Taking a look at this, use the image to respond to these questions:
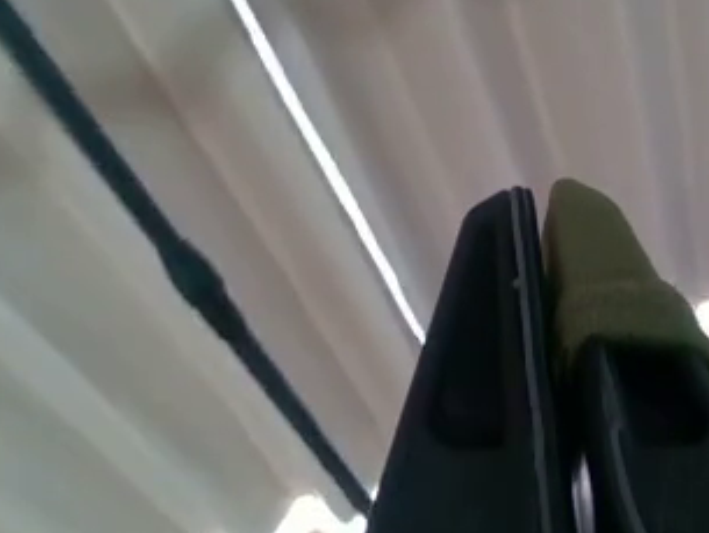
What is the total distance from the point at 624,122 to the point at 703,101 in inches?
5.12

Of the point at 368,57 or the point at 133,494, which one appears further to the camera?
the point at 133,494

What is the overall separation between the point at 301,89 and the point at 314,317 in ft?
1.217

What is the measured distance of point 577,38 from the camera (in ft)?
2.742

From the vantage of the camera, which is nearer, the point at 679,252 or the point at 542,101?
the point at 542,101

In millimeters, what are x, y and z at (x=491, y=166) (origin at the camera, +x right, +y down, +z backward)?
(170, -124, -915)

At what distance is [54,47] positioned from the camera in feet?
2.444

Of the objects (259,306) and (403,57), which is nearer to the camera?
(403,57)

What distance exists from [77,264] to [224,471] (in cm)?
45.0

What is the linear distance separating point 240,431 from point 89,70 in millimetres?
575

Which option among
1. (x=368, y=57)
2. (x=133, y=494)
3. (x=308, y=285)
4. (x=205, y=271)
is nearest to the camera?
(x=205, y=271)

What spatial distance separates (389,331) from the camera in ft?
3.421

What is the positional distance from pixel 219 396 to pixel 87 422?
172 millimetres

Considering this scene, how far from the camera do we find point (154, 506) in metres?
1.237

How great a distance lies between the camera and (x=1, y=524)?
117.9cm

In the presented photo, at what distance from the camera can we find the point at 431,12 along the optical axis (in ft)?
2.551

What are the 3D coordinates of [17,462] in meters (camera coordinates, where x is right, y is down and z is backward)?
(-0.442, 0.260, -1.108)

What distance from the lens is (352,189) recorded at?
88.2cm

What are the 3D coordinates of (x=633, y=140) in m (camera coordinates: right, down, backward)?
(0.358, -0.162, -0.926)

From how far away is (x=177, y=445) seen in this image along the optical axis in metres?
1.148

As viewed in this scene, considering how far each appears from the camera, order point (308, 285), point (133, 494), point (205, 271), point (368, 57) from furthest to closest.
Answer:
point (133, 494), point (308, 285), point (368, 57), point (205, 271)

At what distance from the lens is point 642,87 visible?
0.881 m

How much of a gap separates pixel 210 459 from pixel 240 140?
0.560 m
